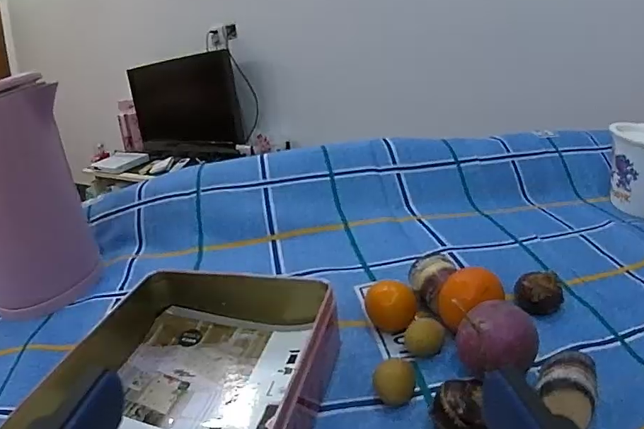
Can you estimate how wide the orange at (390, 301) actually is? Tell me briefly. Approximately 36mm.
Estimate how far from the lens the small yellow fruit at (393, 377) is. Tell me briefly. Roughly 234mm.
I need the actual distance from the orange at (390, 301) to the pink kettle at (28, 234), not the on-screen one. Tell me briefly. roughly 326mm
Now determine: the orange at (390, 301) or the pink kettle, which is farther from the camera? Answer in a sentence. My answer is the pink kettle.
